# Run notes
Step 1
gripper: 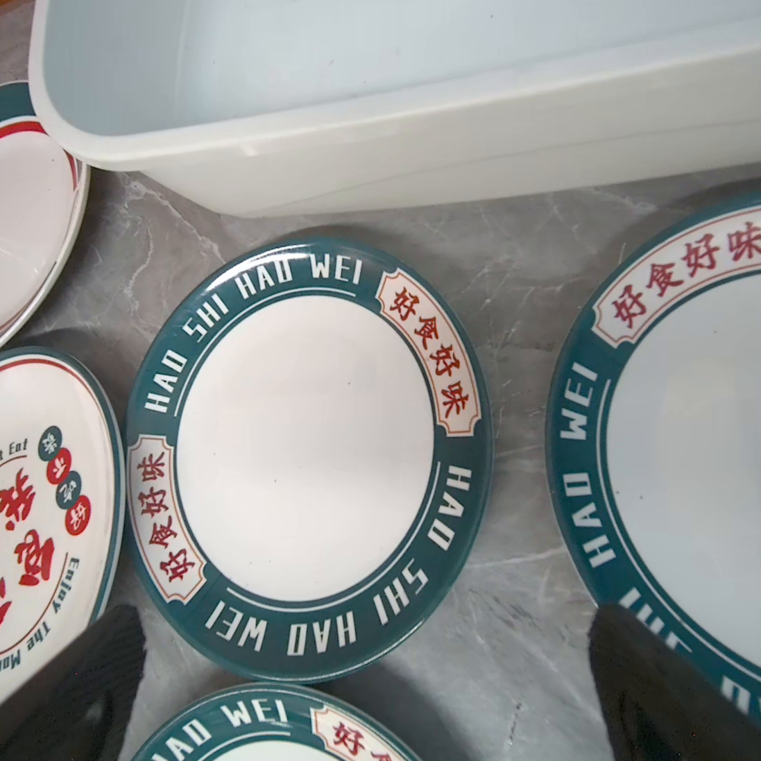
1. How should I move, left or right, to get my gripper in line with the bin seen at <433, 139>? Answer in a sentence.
I'm going with right.
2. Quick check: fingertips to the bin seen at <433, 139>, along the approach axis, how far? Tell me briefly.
Around 11.0 cm to go.
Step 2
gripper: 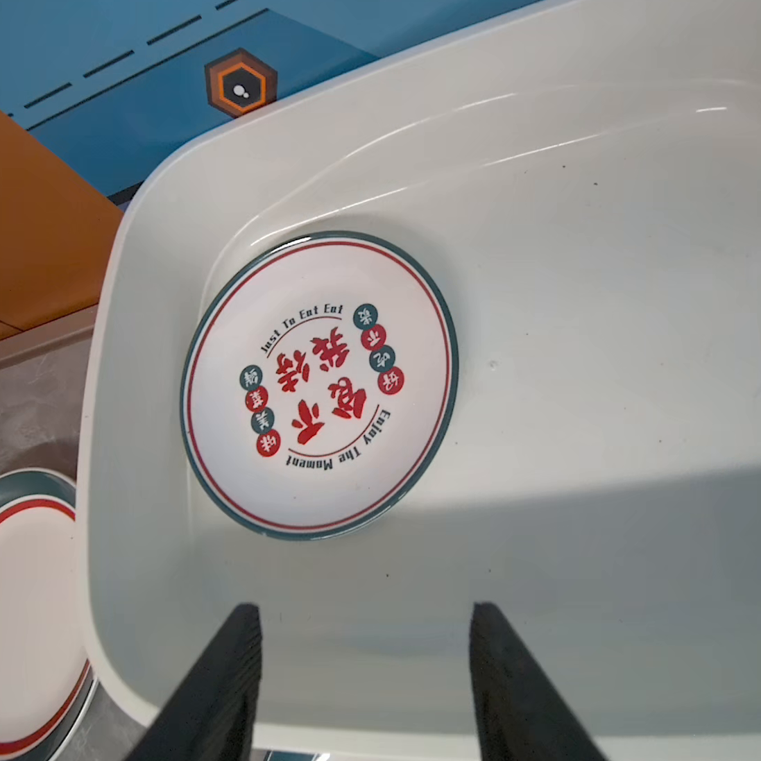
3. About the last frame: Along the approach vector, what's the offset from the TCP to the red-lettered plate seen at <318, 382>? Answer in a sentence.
The red-lettered plate seen at <318, 382> is 21.8 cm ahead.
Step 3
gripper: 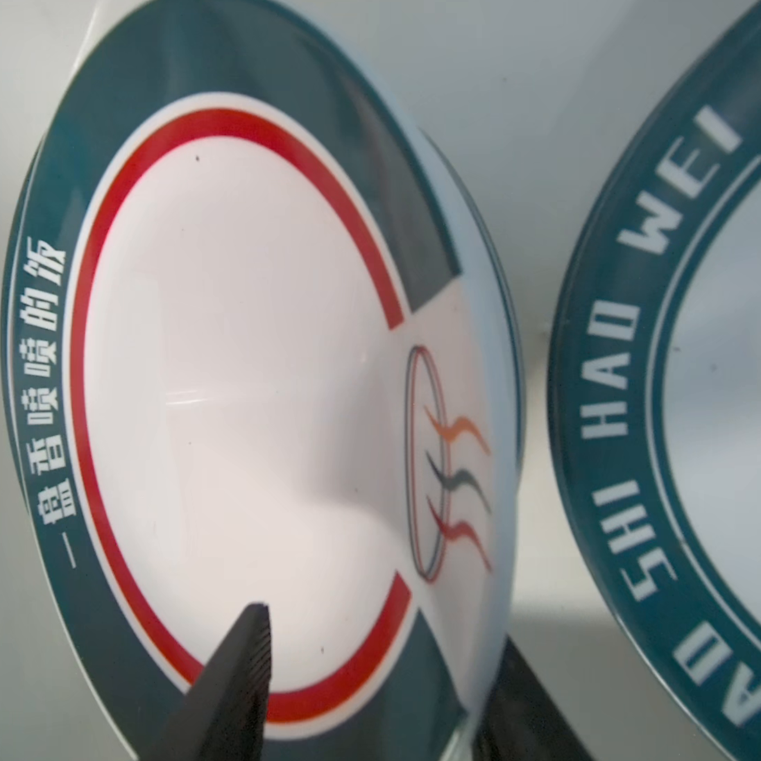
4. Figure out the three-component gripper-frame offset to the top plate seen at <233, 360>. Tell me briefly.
Roughly 4.1 cm left, 1.9 cm up and 7.5 cm forward.
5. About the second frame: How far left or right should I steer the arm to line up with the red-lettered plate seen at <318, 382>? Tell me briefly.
Maybe 2.8 cm left.
